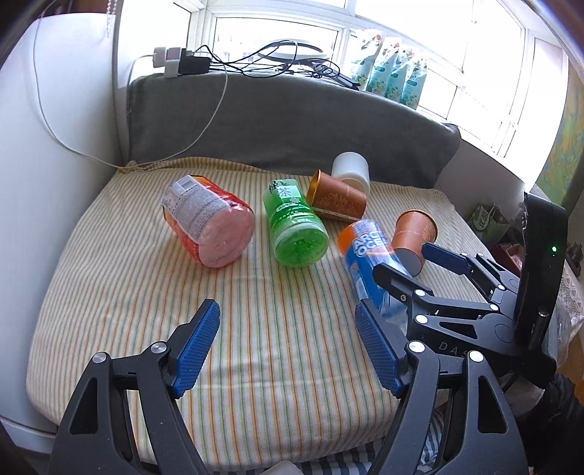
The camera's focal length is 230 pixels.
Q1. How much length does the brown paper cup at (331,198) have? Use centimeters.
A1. It comes to about 9.3 cm.

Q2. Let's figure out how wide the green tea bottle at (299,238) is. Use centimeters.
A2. Probably around 5.9 cm.

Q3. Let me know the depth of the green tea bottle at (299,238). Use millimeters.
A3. Depth: 242 mm.

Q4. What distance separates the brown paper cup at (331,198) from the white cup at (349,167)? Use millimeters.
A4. Best guess: 91 mm.

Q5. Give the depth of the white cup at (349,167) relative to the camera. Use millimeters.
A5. That's 360 mm.

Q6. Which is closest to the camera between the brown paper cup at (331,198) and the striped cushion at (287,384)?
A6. The striped cushion is nearer.

